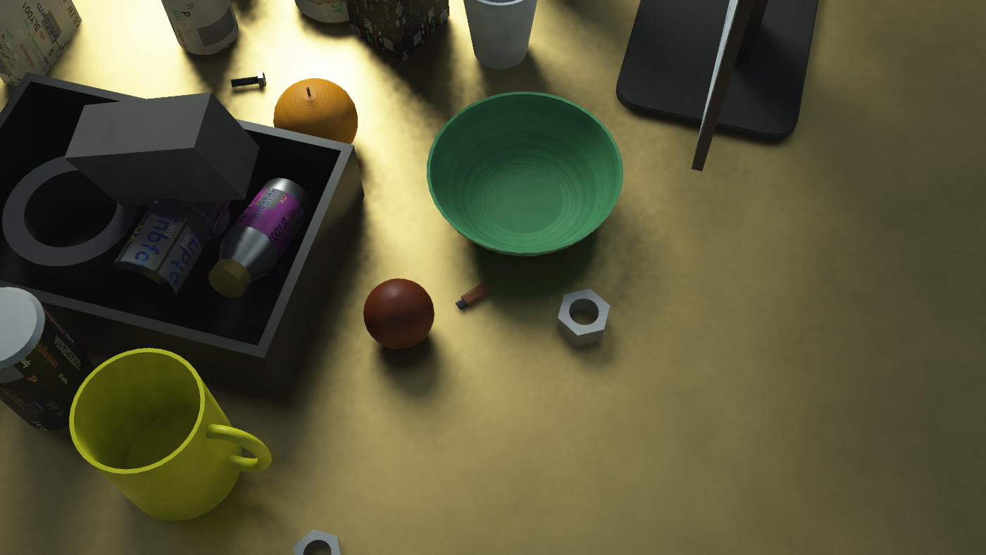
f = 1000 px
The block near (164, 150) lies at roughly 74 cm from the camera.
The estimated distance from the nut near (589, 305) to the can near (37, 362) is 42 cm.
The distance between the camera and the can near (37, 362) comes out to 70 cm.
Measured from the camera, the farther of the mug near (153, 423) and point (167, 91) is point (167, 91).
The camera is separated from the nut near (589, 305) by 83 cm.
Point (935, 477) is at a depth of 76 cm.
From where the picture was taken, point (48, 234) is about 87 cm away.
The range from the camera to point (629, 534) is 74 cm.
